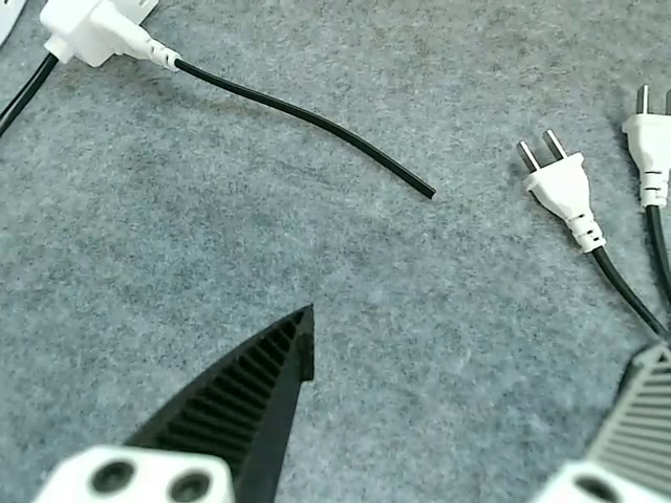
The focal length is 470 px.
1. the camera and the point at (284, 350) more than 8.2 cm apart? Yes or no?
yes
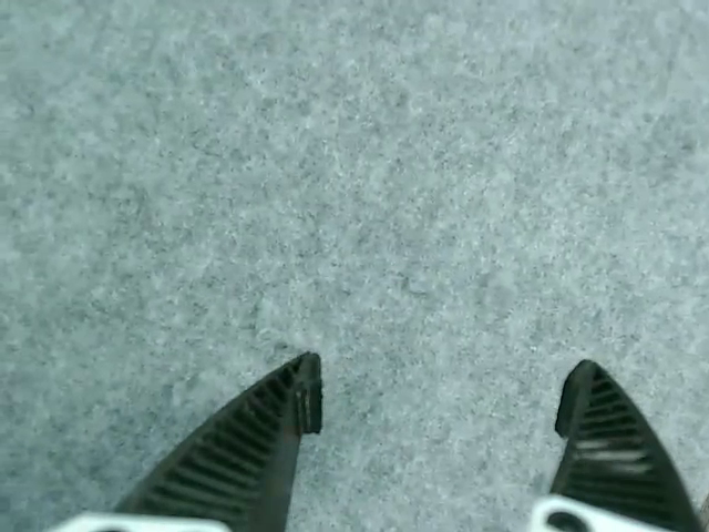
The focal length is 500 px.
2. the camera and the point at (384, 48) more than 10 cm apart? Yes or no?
yes
